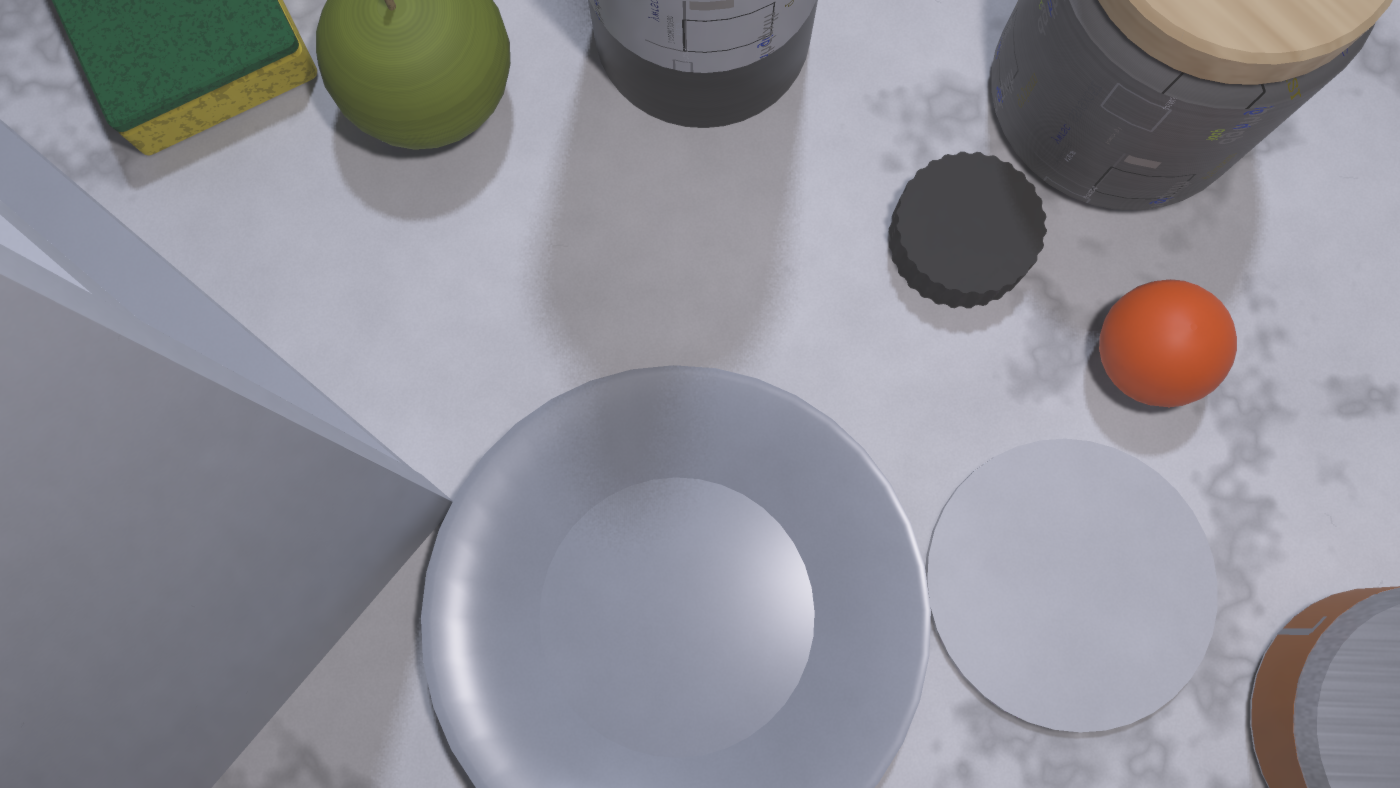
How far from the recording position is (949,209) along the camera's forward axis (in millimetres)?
367

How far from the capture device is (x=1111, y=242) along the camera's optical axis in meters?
0.38

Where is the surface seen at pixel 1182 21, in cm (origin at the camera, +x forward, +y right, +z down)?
(28.9, 12.2, -9.4)

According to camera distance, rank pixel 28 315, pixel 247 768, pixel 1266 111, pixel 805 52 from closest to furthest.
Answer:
pixel 28 315, pixel 1266 111, pixel 247 768, pixel 805 52

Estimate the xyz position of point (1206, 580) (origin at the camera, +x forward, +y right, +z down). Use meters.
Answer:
(0.357, 0.159, 0.058)

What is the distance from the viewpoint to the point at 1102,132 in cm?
33.7

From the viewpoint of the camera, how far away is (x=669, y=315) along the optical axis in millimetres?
378

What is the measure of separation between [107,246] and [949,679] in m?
0.30

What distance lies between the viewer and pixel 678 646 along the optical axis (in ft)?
1.16

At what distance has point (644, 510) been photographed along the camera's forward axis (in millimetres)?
361

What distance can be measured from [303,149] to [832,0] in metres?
0.19

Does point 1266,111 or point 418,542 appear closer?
point 1266,111

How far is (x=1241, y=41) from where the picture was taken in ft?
0.94

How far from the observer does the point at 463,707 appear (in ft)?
1.11

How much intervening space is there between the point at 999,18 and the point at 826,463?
17.3 centimetres

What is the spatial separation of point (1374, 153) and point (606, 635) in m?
0.31

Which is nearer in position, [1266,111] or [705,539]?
[1266,111]
